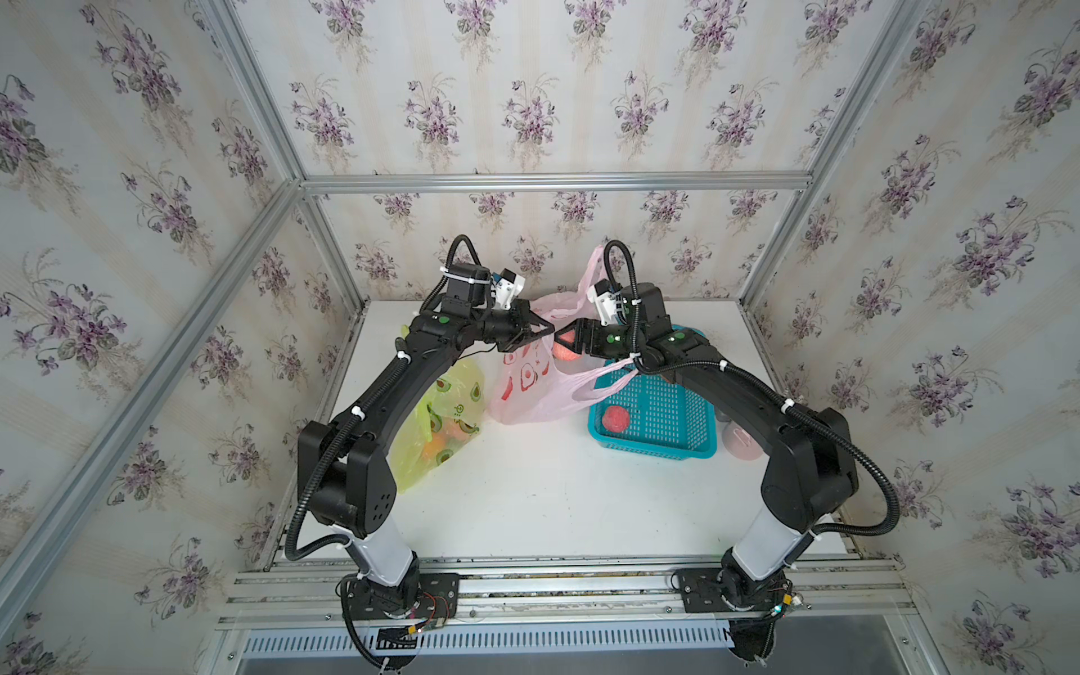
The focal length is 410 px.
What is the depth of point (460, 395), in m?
0.839
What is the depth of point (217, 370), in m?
0.733
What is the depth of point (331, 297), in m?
1.115
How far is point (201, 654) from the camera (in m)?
0.684
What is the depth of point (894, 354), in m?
0.785
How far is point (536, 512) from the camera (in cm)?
83.9
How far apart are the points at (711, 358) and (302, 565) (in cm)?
84.5
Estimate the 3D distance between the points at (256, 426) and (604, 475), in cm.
72.4
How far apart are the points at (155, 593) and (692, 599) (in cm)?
85.6
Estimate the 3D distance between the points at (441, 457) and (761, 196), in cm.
98.4
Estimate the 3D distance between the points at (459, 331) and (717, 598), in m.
0.656
